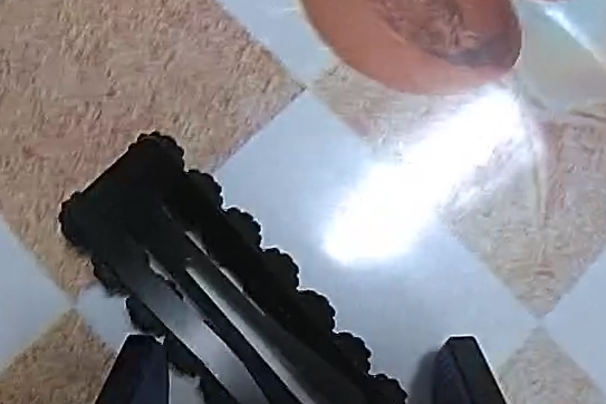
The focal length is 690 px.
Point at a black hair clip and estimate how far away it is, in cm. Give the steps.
Pixel: (262, 347)
Endpoints: (196, 377), (298, 284)
Size in pixels = sqrt((298 - 196)^2 + (377 - 284)^2) = 138 px
Physical size: about 2.5 cm
Depth = focal length * physical size / size in pixels = 690 * 2.5 / 138 = 12.5 cm
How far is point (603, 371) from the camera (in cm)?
12.6
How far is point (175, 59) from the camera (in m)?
0.139
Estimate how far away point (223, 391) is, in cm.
11.8
